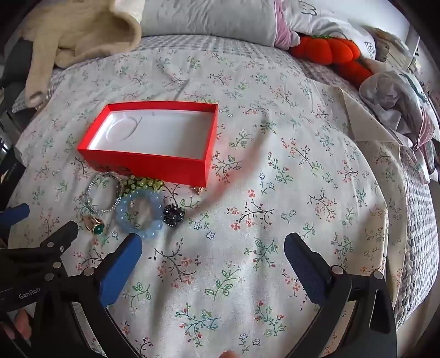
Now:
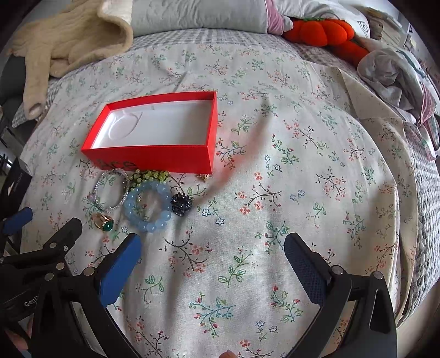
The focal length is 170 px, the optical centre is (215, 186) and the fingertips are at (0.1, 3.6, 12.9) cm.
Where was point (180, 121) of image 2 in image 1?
[179, 131]
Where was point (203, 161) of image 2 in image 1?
[198, 175]
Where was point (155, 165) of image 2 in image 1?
[150, 173]
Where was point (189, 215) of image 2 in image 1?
[181, 226]
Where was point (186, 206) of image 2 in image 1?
[178, 217]
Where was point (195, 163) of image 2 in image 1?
[191, 176]
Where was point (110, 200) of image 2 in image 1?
[102, 203]
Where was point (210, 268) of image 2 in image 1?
[198, 280]
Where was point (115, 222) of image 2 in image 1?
[106, 226]
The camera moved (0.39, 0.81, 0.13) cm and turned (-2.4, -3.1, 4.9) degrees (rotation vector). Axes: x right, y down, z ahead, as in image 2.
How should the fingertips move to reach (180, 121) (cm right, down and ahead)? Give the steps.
Same point in image 1: (179, 131)
Lens distortion: small
With the camera's turn undone = (179, 131) rotated by (2.4, 3.1, -4.9) degrees = (183, 127)
Disparity in y = 127 − 121 = 6 px, too small to triangulate
Depth ≈ 20.2 cm
Right of the camera ≈ -4.4 cm
Down from the camera ≈ -8.3 cm
Offset = (right, down, depth) − fingertips = (-4.4, -8.3, 20.2) − (0.1, 3.6, 12.9) = (-4.5, -11.9, 7.3) cm
Is that point where the fingertips would close? no
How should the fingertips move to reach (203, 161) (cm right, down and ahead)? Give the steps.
Same point in image 1: (198, 175)
Lens distortion: small
With the camera's turn undone = (198, 175) rotated by (2.4, 3.1, -4.9) degrees = (206, 169)
Disparity in y = 169 − 161 = 8 px, too small to triangulate
Depth ≈ 18.5 cm
Right of the camera = (x − centre x) × depth / focal length = (203 − 215) × 18.5 / 170 = -1.3 cm
Down from the camera = (y − centre y) × depth / focal length = (161 − 186) × 18.5 / 170 = -2.7 cm
Offset = (right, down, depth) − fingertips = (-1.3, -2.7, 18.5) − (0.1, 3.6, 12.9) = (-1.4, -6.3, 5.6) cm
Is that point where the fingertips would close? no
